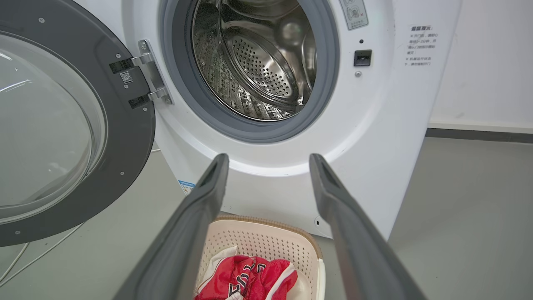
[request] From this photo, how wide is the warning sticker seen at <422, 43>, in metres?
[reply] approx. 0.033 metres
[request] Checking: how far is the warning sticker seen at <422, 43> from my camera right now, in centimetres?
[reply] approx. 24.0 centimetres
